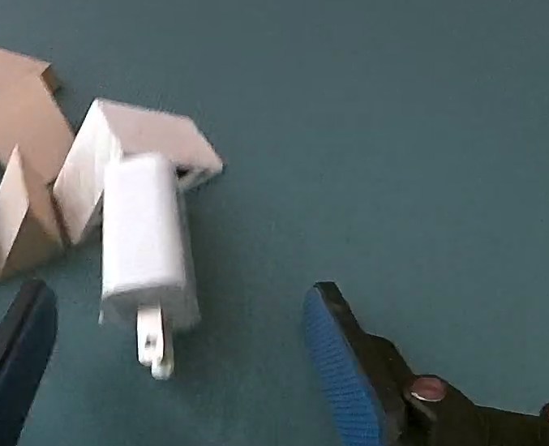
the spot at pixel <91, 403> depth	129 millimetres
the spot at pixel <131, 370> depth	134 millimetres
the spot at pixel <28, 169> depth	151 millimetres
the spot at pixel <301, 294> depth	145 millimetres
